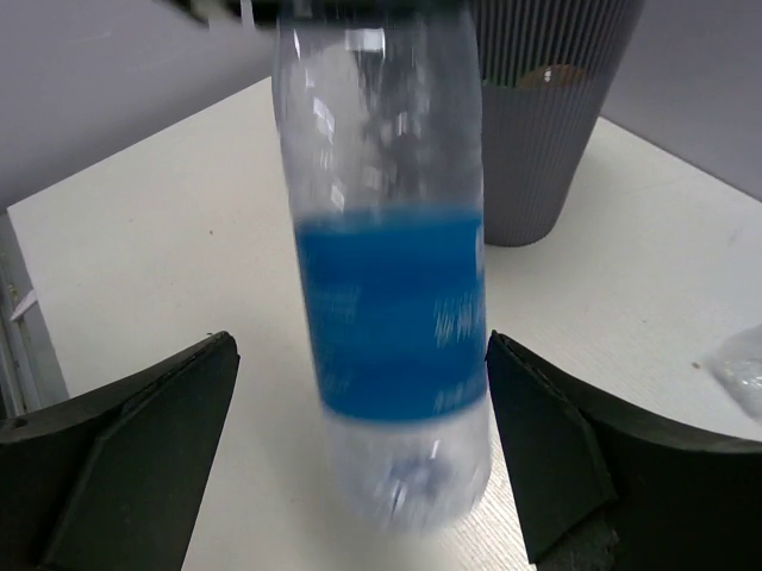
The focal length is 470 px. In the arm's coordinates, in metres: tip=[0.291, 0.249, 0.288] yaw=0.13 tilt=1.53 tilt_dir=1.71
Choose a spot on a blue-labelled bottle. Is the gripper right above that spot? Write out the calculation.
Blue-labelled bottle: pixel (393, 309)
Going straight down, the gripper lands at: (361, 344)
Error right in the picture ≈ 0.012 m
Error up in the picture ≈ -0.001 m
Picture right, in the arm's axes = (cos(yaw), sin(yaw)) = (cos(0.13), sin(0.13)) = (0.992, 0.130)
Picture up, in the arm's axes = (-sin(yaw), cos(yaw)) = (-0.130, 0.992)
Move = error right · picture right + error up · picture up = 0.012 · (0.992, 0.130) + (-0.001) · (-0.130, 0.992) = (0.012, 0.001) m
New position = tip + move = (0.291, 0.249) + (0.012, 0.001) = (0.303, 0.250) m
Length of the move = √(0.012² + 0.001²) = 0.012 m
Lined up (within 0.02 m)? 0.012 < 0.02, so yes
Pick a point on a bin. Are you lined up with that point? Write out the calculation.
Bin: pixel (542, 119)
Going straight down, the gripper lands at: (361, 344)
Error right in the picture ≈ 0.120 m
Error up in the picture ≈ 0.247 m
Picture right, in the arm's axes = (cos(yaw), sin(yaw)) = (cos(0.13), sin(0.13)) = (0.992, 0.130)
Picture up, in the arm's axes = (-sin(yaw), cos(yaw)) = (-0.130, 0.992)
Move = error right · picture right + error up · picture up = 0.120 · (0.992, 0.130) + 0.247 · (-0.130, 0.992) = (0.087, 0.261) m
New position = tip + move = (0.291, 0.249) + (0.087, 0.261) = (0.378, 0.510) m
Length of the move = √(0.087² + 0.261²) = 0.275 m
Lined up (within 0.02 m)? 0.275 ≥ 0.02, so no
